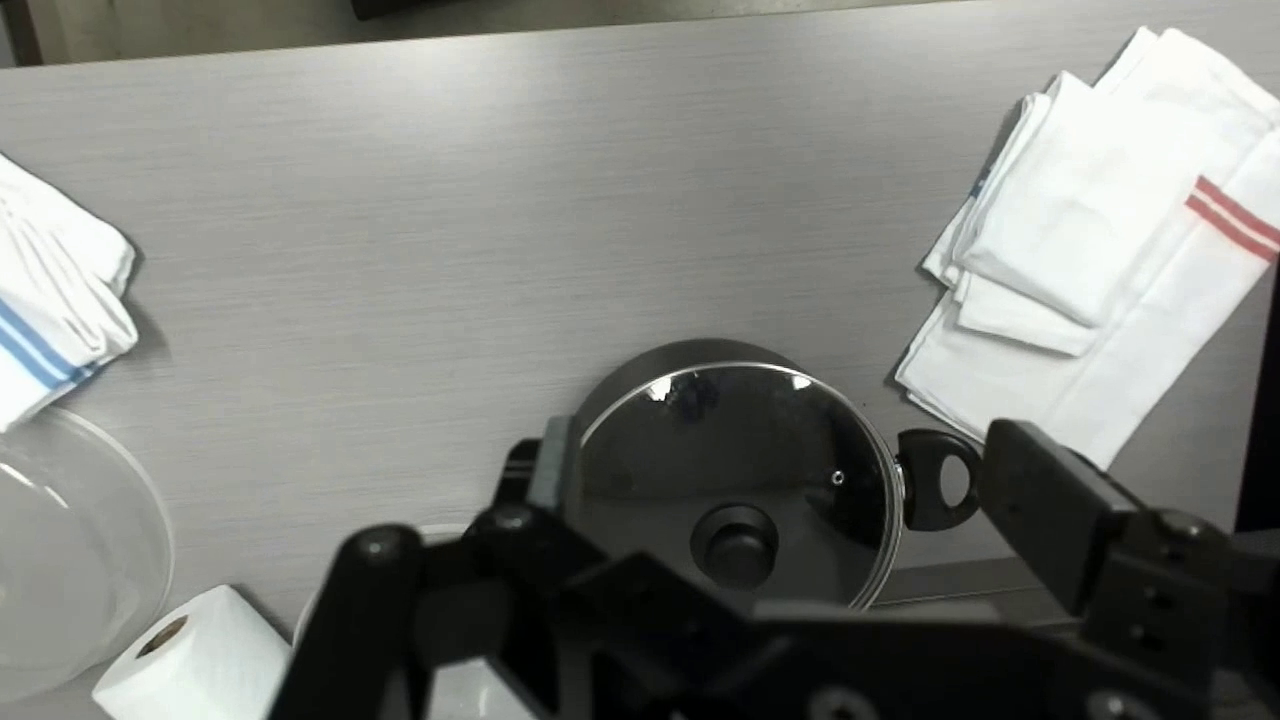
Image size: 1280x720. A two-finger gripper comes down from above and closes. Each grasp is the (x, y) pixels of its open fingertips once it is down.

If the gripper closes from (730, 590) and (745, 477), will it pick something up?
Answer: Yes

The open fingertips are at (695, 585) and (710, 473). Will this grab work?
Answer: No

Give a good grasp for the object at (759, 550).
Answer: [[678, 535], [790, 531]]

